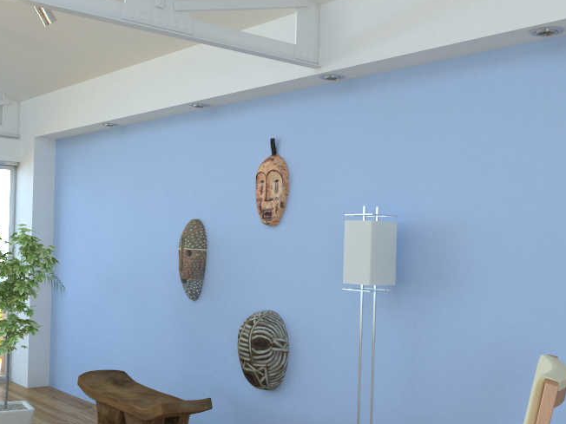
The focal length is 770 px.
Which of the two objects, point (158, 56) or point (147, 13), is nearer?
point (147, 13)

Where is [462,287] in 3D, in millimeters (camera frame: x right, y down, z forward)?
(800, 339, 3465)

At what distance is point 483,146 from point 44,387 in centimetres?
477

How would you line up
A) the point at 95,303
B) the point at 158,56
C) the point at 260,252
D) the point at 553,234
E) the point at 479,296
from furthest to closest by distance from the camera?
the point at 95,303
the point at 158,56
the point at 260,252
the point at 479,296
the point at 553,234

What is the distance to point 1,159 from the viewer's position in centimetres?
679

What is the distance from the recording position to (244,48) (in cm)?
365

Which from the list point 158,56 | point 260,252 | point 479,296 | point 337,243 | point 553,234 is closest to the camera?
point 553,234

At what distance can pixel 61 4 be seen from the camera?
3049mm

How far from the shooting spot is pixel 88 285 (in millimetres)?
6214

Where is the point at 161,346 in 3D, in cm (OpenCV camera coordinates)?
(-86, 94, 534)

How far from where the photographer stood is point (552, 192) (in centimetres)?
316

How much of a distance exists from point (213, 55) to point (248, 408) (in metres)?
2.14

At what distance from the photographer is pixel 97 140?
6205mm

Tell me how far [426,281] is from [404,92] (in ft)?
3.03

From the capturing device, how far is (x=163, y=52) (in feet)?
16.6

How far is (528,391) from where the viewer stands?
3.19 m

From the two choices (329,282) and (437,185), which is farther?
(329,282)

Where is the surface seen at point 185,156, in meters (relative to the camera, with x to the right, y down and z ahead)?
(-0.66, -0.38, 5.22)

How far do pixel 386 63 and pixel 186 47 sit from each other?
1647 mm

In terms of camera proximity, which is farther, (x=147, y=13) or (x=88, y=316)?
(x=88, y=316)

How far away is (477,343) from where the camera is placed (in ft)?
11.1

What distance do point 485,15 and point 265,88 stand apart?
4.87ft

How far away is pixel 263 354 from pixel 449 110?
1682 mm
